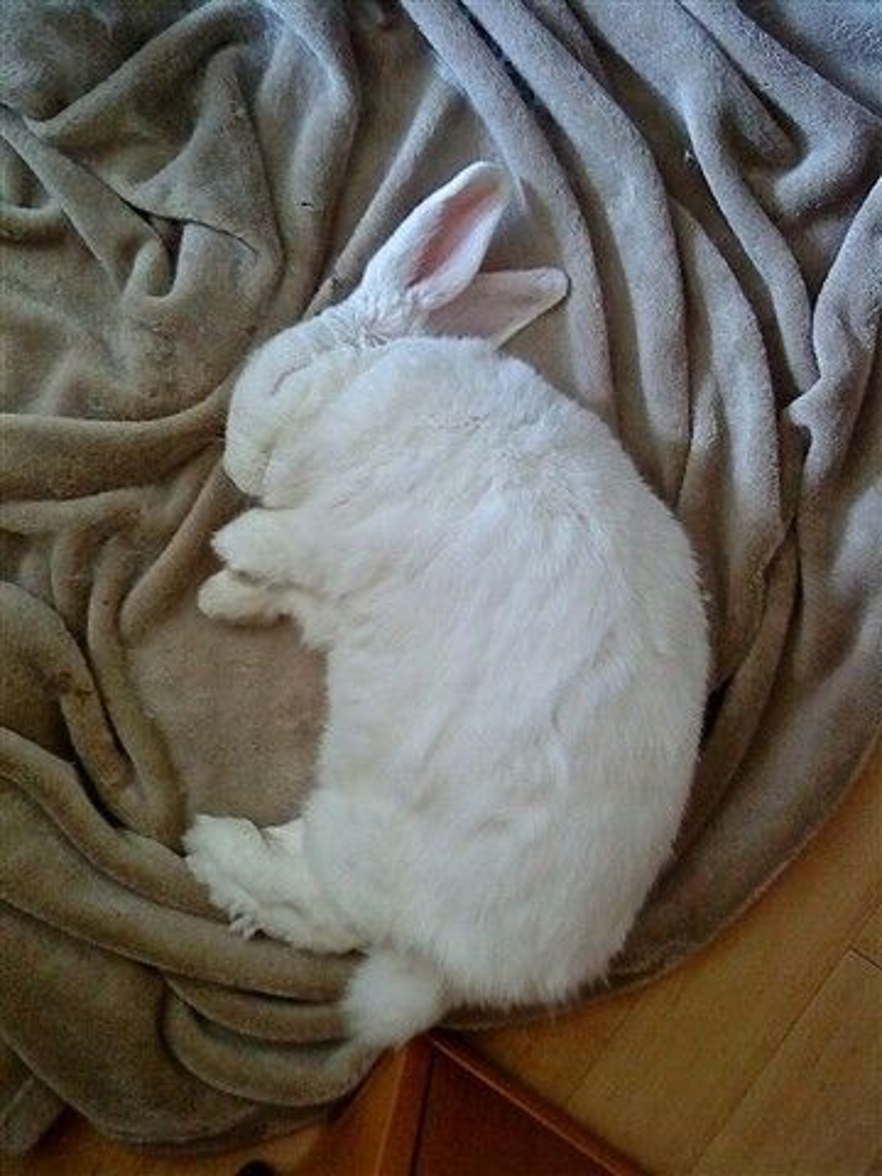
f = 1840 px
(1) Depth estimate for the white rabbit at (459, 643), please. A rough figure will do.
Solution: The white rabbit at (459, 643) has a depth from the camera of 86 cm.
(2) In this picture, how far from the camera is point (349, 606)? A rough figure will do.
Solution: Looking through the camera, point (349, 606) is about 91 cm away.
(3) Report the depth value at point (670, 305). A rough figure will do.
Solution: The distance from the camera to point (670, 305) is 99 cm.
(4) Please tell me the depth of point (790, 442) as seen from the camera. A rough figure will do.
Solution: Point (790, 442) is at a depth of 98 cm.
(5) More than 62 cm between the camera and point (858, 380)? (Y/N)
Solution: Y
